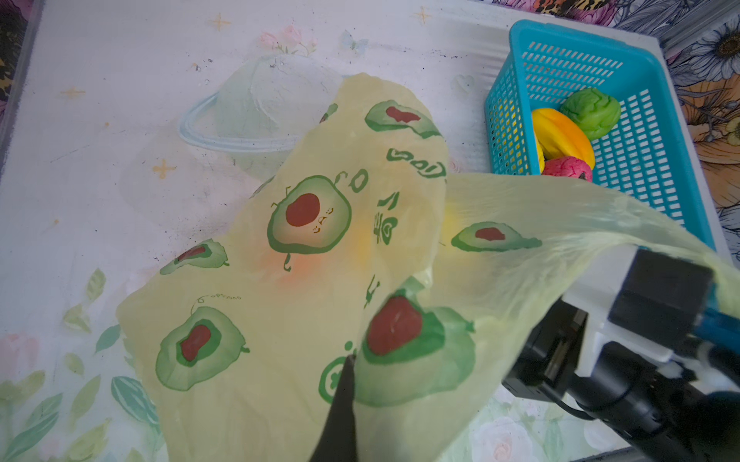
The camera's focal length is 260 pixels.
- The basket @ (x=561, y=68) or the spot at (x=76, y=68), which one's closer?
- The spot at (x=76, y=68)
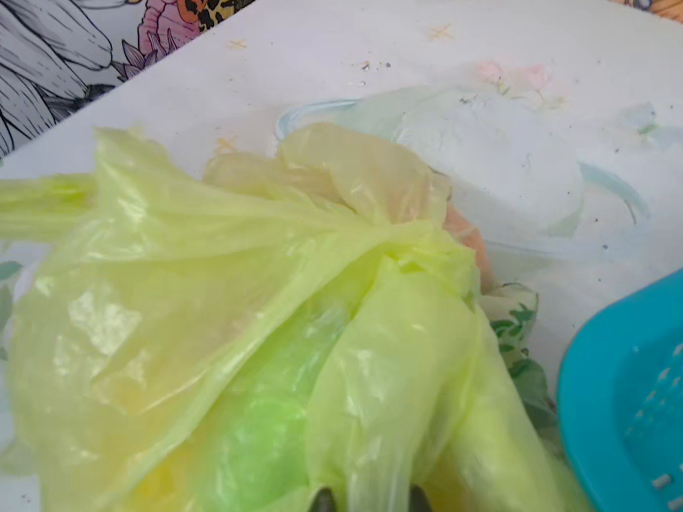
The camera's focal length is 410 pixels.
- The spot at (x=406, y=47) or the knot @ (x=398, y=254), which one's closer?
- The knot @ (x=398, y=254)
